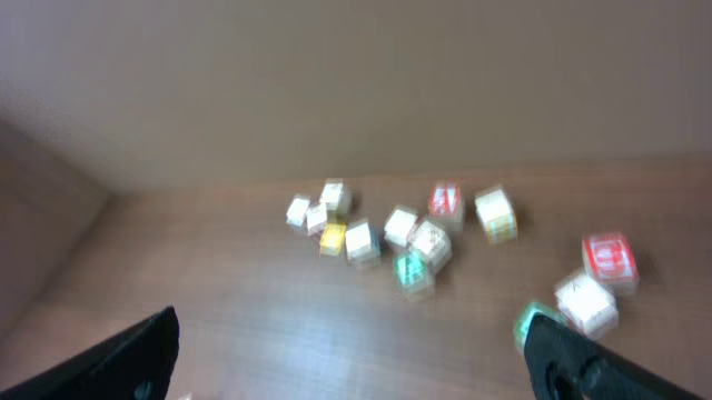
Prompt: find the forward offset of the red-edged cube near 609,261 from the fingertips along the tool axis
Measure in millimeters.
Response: about 169 millimeters

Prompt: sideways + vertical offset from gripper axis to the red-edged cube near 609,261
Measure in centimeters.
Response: right 20.3 centimeters; down 9.3 centimeters

